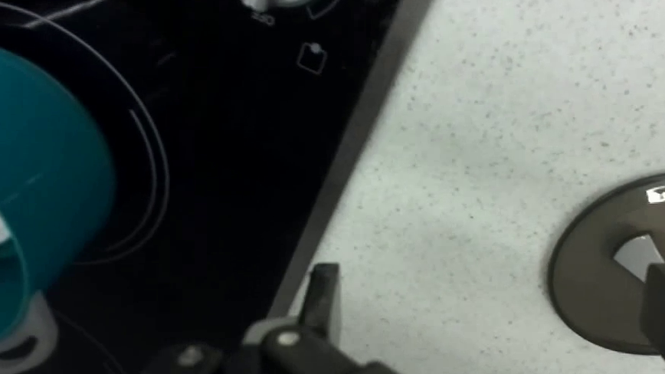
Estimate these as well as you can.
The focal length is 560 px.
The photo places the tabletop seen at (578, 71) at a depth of 0.223 m.
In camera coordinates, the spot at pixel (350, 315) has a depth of 0.313 m.
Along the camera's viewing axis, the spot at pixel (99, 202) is 0.269 m out.
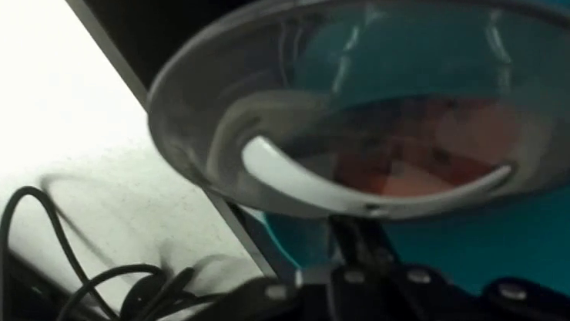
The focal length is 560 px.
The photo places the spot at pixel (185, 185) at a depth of 0.337 m.
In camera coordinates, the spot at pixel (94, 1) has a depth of 0.243 m.
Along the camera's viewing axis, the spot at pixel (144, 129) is 0.307 m out.
